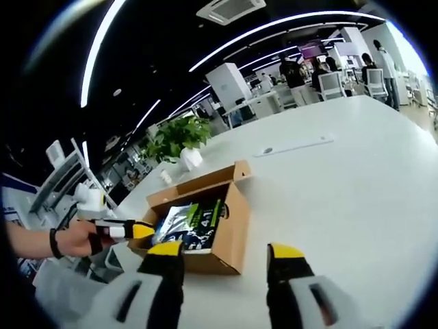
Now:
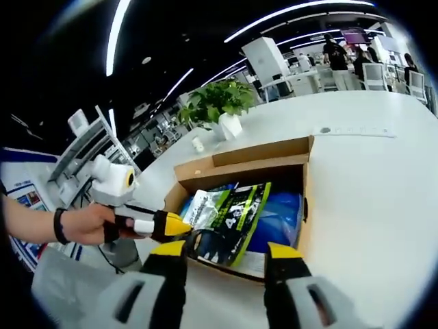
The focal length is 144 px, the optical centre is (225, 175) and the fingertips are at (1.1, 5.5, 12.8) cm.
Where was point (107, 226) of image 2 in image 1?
[91, 238]
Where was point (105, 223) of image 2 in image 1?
[89, 235]
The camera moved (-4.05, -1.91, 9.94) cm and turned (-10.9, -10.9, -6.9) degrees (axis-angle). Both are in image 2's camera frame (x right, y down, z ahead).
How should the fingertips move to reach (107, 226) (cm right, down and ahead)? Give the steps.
Match in image 1: (91, 238)
Lens distortion: too large to triangulate
Depth ≈ 16.7 cm
Right of the camera ≈ -19.4 cm
Down from the camera ≈ 8.3 cm
Offset = (right, down, depth) - fingertips = (-19.4, 8.3, 16.7) - (1.1, 5.5, 12.8) = (-20.5, 2.8, 3.9) cm
Would closing now pinch that exact spot? no
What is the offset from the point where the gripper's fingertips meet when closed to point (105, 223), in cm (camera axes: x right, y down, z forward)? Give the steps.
Match in image 1: (89, 235)
Lens distortion: too large to triangulate
Depth ≈ 16.3 cm
Right of the camera ≈ -19.3 cm
Down from the camera ≈ 7.6 cm
Offset = (right, down, depth) - fingertips = (-19.3, 7.6, 16.3) - (1.1, 5.5, 12.8) = (-20.4, 2.1, 3.5) cm
Would closing now pinch that exact spot? no
